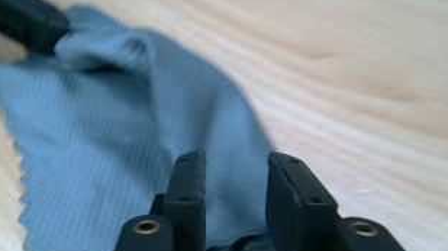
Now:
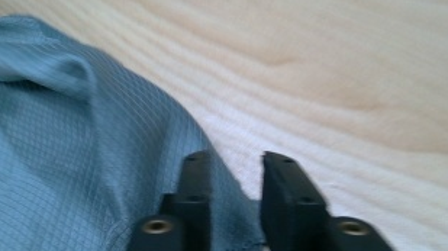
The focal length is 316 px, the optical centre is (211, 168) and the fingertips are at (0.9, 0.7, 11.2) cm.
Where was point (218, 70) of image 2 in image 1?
[262, 60]
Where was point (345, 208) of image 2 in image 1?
[385, 186]
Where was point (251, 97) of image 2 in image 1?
[293, 86]
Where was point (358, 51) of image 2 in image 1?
[395, 48]
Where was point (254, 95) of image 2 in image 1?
[296, 83]
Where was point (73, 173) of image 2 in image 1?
[128, 144]
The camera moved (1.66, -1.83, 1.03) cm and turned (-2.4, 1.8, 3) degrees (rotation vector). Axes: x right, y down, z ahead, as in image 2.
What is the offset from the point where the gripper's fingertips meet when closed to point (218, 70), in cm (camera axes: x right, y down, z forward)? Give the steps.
Same point in image 1: (262, 60)
Lens distortion: small
Without the rotation = (262, 60) rotated by (2.4, -1.8, -3) degrees = (246, 43)
Shift in x = 246 - 218 = 28 px
Pixels from centre = 246 - 211 = 35 px
Depth = (focal length · move right - pixels from centre · move ahead) / shift = (316 · 1.66 - 35 · 1.03) / 28 = (524.56 - 36.05) / 28 = 488.51 / 28 = 17.4 cm
Right of the camera = (x - centre x) · depth / focal length = (218 - 211) · 17.4 / 316 = 0.4 cm
Down from the camera = (y - centre y) · depth / focal length = (70 - 168) · 17.4 / 316 = -5.4 cm
Offset = (right, down, depth) - fingertips = (0.4, -5.4, 17.4) - (0.9, 0.7, 11.2) = (-0.5, -6.1, 6.2) cm
Between the fingers? no
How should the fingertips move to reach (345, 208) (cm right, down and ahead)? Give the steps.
Same point in image 1: (385, 186)
Lens distortion: small
Without the rotation = (385, 186) rotated by (2.4, -1.8, -3) degrees = (372, 164)
Shift in y = 164 - 208 = -44 px
Pixels from centre = 164 - 168 = -4 px
Depth = (focal length · move down - pixels from centre · move ahead) / shift = (316 · (-1.83) - (-4) · 1.03) / (-44) = (-578.28 - (-4.12)) / (-44) = -574.16 / (-44) = 13.0 cm
Right of the camera = (x - centre x) · depth / focal length = (345 - 211) · 13.0 / 316 = 5.5 cm
Down from the camera = (y - centre y) · depth / focal length = (208 - 168) · 13.0 / 316 = 1.6 cm
Offset = (right, down, depth) - fingertips = (5.5, 1.6, 13.0) - (0.9, 0.7, 11.2) = (4.6, 0.9, 1.8) cm
Between the fingers? maybe
